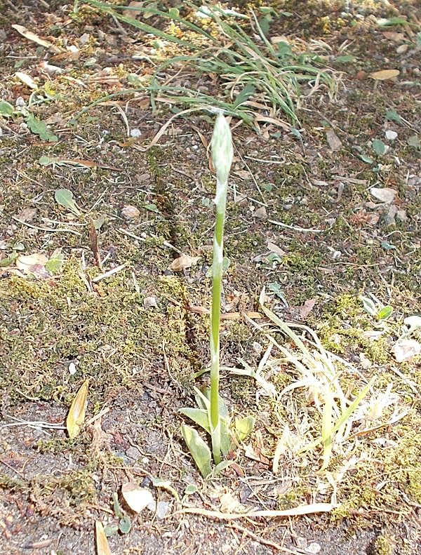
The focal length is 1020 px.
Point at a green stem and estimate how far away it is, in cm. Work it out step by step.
Location: (217, 327)
Edges: (215, 462), (225, 186)
Apparent size = √((225 - 215)² + (462 - 186)²) = 276 px
True size ≈ 8.6 cm
Distance = focal length · true size / apparent size = 1020 · 8.6 / 276 = 31.8 cm
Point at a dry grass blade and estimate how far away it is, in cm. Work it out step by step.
Location: (318, 386)
Edges: (263, 294), (342, 443)
Apparent size = √((342 - 263)² + (443 - 294)²) = 169 px
True size ≈ 6.1 cm
Distance = focal length · true size / apparent size = 1020 · 6.1 / 169 = 36.8 cm
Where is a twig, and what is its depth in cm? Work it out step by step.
Location: (262, 513)
Edges: (175, 514), (337, 506)
Apparent size = √((337 - 175)² + (514 - 506)²) = 162 px
True size ≈ 5.4 cm
Distance = focal length · true size / apparent size = 1020 · 5.4 / 162 = 34.0 cm
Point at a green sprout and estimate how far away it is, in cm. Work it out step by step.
Location: (210, 397)
Edges: (205, 476), (222, 114)
Apparent size = √((222 - 205)² + (476 - 114)²) = 362 px
True size ≈ 11.7 cm
Distance = focal length · true size / apparent size = 1020 · 11.7 / 362 = 33.0 cm
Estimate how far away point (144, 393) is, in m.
0.371
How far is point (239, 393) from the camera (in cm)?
37.1
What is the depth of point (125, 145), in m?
0.459
